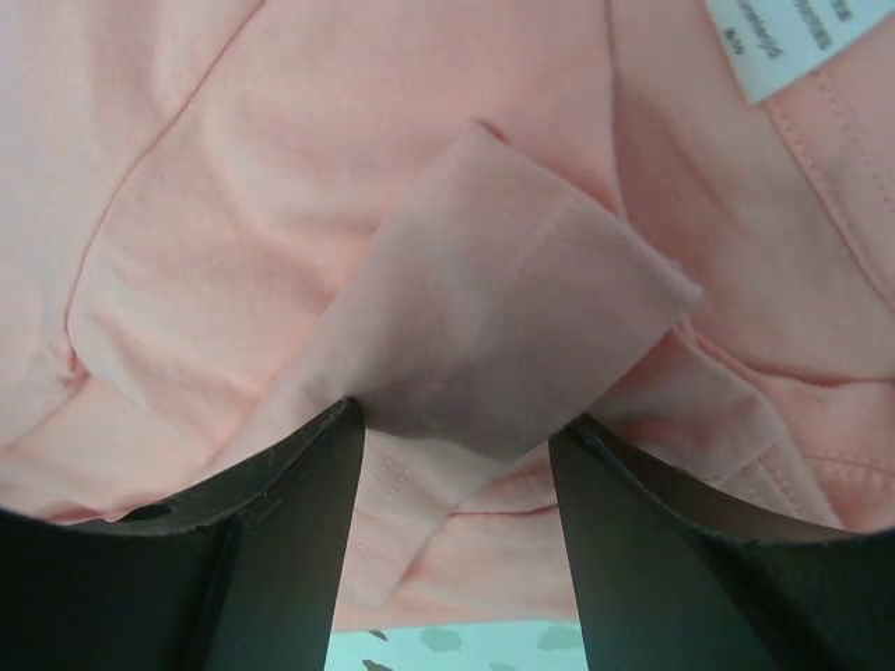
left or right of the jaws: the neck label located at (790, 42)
right
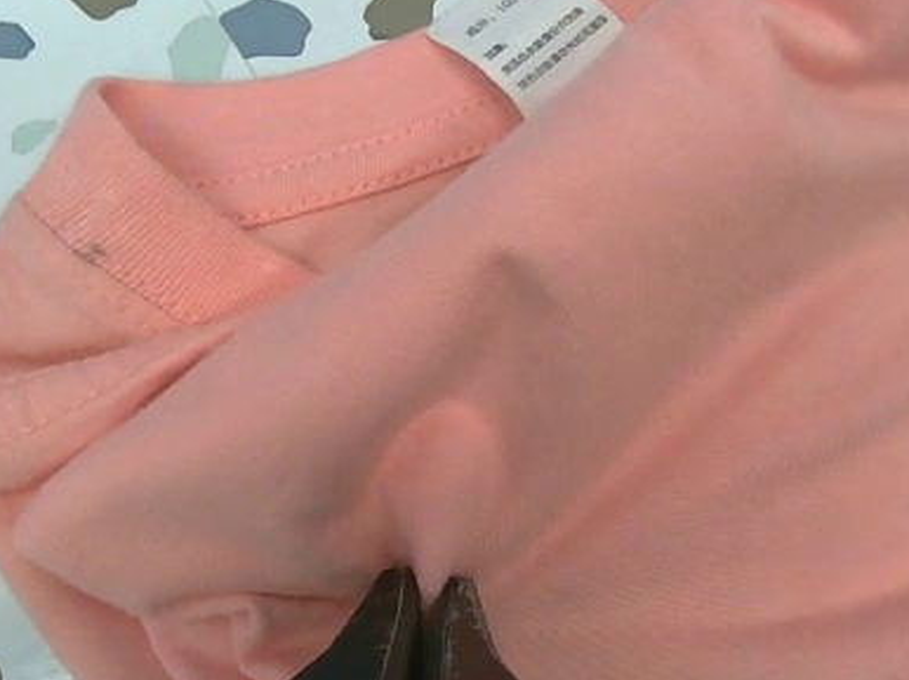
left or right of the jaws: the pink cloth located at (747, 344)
right
